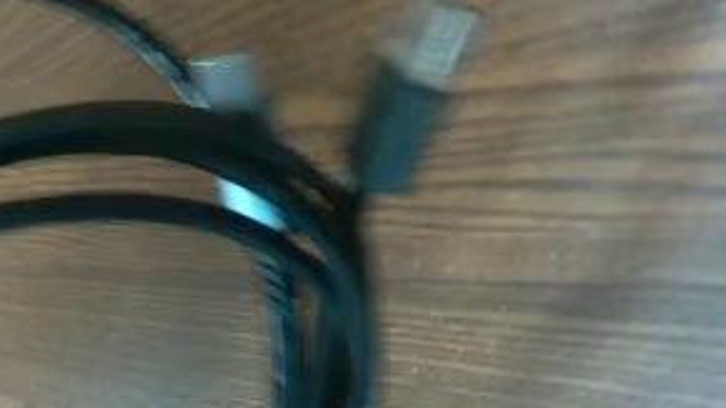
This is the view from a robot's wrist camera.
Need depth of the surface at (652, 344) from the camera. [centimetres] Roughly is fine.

~26 cm

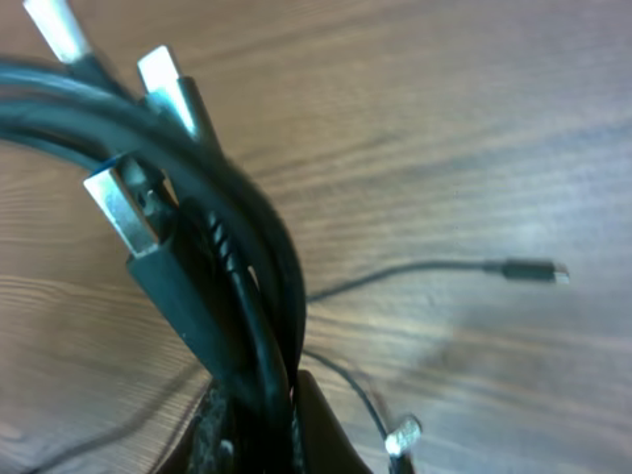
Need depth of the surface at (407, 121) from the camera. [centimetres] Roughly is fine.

~29 cm

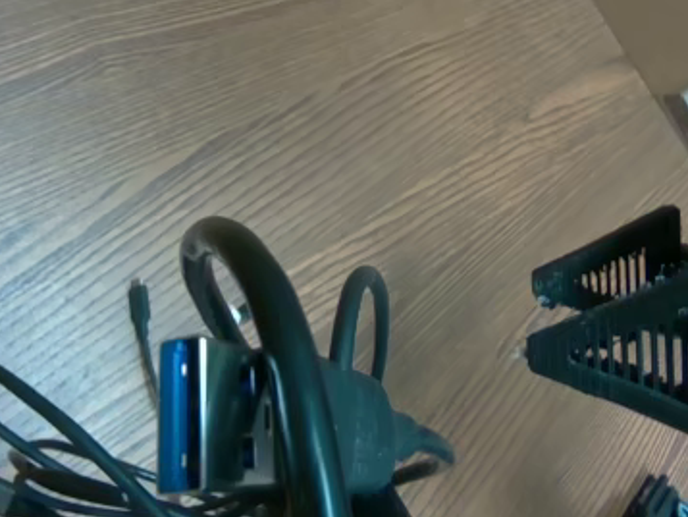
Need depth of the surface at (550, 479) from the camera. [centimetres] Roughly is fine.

~56 cm

